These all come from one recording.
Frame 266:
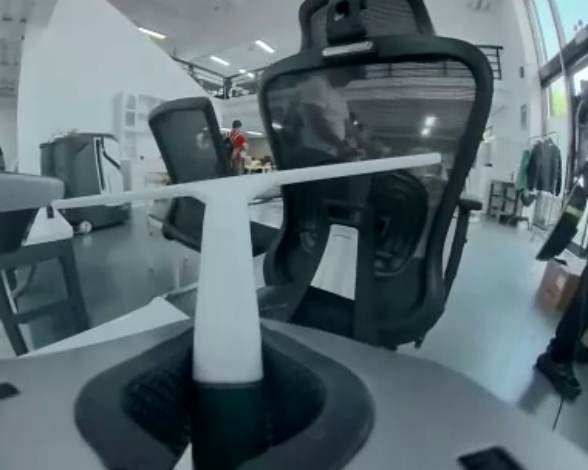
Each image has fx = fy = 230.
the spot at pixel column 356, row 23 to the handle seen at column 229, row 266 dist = 48.3 centimeters.
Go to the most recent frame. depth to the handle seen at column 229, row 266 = 9.2 centimeters.
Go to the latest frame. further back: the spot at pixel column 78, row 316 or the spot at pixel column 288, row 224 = The spot at pixel column 78, row 316.
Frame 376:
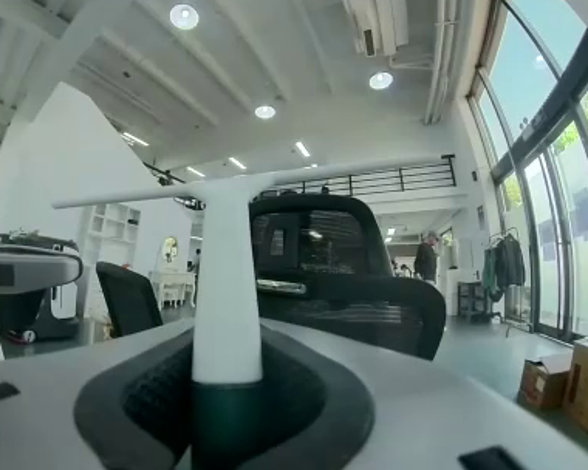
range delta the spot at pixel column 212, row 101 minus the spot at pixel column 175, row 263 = 77.6 centimeters.
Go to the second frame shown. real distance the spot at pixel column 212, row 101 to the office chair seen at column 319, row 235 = 663.9 centimeters.
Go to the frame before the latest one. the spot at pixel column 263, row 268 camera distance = 72.1 centimeters.
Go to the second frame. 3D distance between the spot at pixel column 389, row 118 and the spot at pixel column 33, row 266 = 644.2 centimeters.
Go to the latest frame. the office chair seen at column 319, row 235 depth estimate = 42.5 centimeters.
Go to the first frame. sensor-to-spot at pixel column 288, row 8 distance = 425.1 centimeters.
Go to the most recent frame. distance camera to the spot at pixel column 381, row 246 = 44.6 centimeters.
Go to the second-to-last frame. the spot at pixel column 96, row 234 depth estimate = 187.4 centimeters.
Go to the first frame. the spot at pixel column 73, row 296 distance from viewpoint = 76.6 centimeters.
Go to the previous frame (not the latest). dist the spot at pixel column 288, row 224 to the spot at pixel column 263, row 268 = 15.7 centimeters.
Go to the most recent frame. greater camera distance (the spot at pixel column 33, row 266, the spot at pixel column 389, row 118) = The spot at pixel column 389, row 118.
